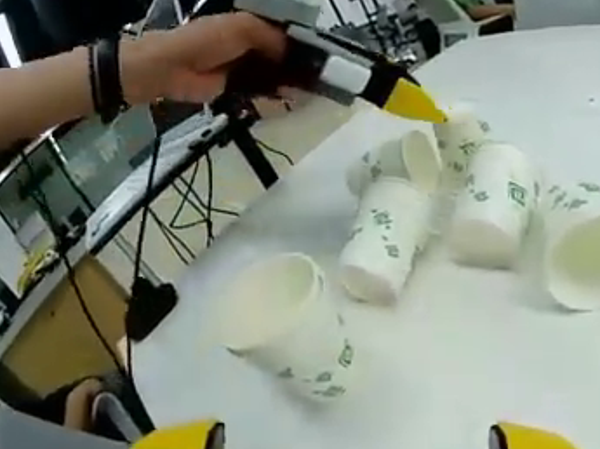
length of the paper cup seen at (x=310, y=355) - 9.2 centimetres.
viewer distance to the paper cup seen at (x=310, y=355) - 19.9 centimetres.
